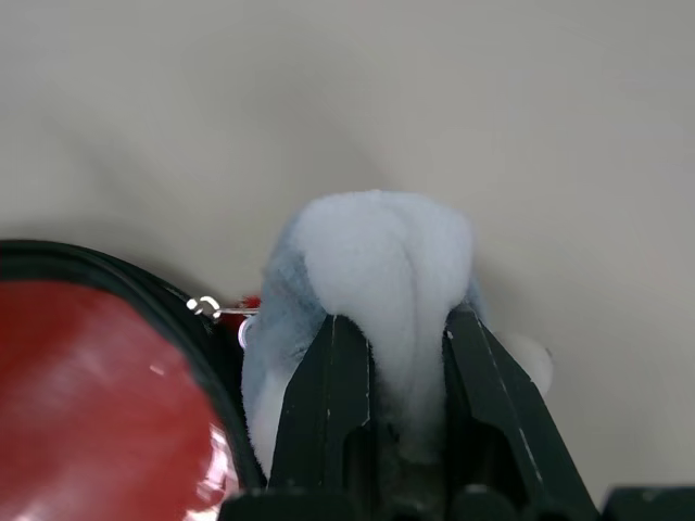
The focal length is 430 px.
Q: How far is point (105, 172) away from the soft pale grey-blue fluffy ball near (374, 293) in centimeters? A rough figure will do.
A: 14 cm
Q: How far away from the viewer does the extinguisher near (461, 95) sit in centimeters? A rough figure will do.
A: I can't tell, because I don't see any extinguisher.
